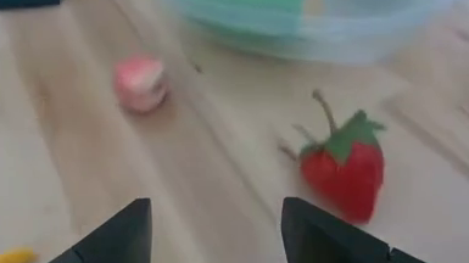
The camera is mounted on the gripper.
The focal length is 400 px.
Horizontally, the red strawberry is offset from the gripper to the right.
